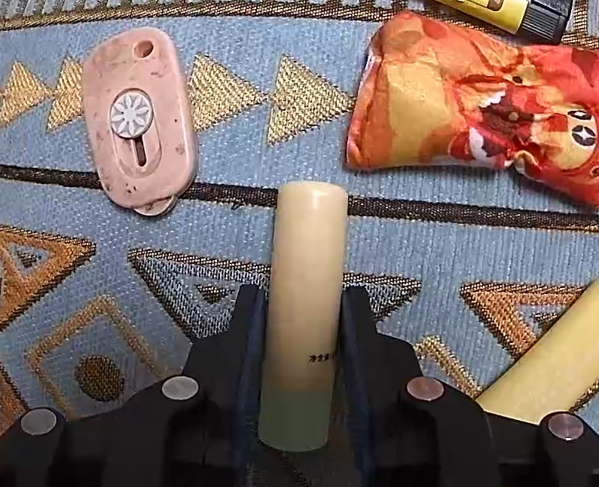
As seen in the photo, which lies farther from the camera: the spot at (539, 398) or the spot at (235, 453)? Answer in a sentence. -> My answer is the spot at (539, 398).
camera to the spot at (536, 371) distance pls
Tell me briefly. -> 10.1 cm or so.
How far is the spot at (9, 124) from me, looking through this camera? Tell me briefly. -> Estimated at 12.5 cm.
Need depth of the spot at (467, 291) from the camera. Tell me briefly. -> Somewhere near 10.8 cm.
